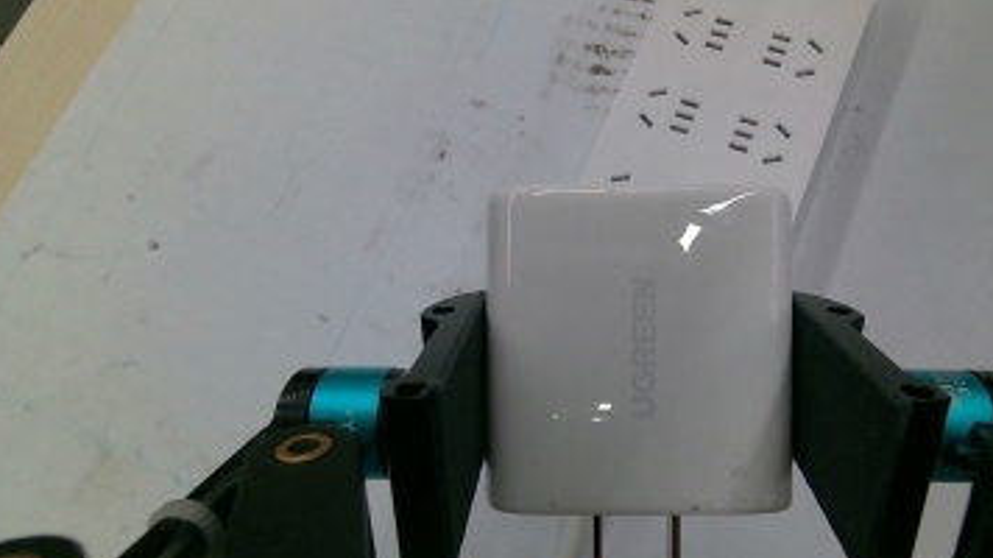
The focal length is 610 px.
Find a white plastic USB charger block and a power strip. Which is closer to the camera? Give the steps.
White plastic USB charger block: pixel (640, 305), depth ≈ 7.9 cm
Power strip: pixel (721, 115), depth ≈ 24.6 cm
Depths: 7.9 < 24.6
Closer to the camera: white plastic USB charger block
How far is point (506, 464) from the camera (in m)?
0.08
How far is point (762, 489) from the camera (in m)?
0.08
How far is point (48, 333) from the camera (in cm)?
28.6
